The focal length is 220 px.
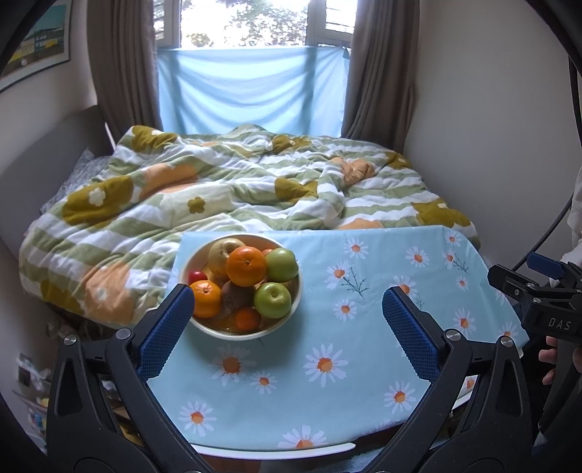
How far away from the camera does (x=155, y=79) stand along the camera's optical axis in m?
1.004

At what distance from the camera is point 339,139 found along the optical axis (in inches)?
52.23

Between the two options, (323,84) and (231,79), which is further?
(323,84)

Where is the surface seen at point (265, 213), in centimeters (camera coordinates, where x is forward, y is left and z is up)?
(78.4, 8.6, 3.0)

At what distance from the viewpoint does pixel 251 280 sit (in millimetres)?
297

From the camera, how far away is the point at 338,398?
0.767 feet

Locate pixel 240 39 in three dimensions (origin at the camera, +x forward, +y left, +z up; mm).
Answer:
(1078, 319, 1194)

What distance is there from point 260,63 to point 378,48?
76.5 cm

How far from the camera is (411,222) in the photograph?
701mm

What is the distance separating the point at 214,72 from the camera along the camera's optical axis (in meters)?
1.189

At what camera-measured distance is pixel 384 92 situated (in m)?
1.228

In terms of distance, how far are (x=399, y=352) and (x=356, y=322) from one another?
0.091m

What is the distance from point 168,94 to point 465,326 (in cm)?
185.1

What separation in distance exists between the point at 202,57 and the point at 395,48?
125.8cm

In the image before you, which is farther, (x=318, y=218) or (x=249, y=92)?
(x=249, y=92)

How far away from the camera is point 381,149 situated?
4.103 feet

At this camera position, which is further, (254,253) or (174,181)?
(174,181)

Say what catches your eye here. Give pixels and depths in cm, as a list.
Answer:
- green apple [281, 264]: 32.7 cm
- light blue daisy-print tablecloth [363, 363]: 27.2 cm
- smaller orange [205, 298]: 28.7 cm
- yellowish pear-like fruit [222, 251]: 33.6 cm
- brown kiwi-like fruit [236, 294]: 29.8 cm
- round cream-white bowl [291, 309]: 30.4 cm
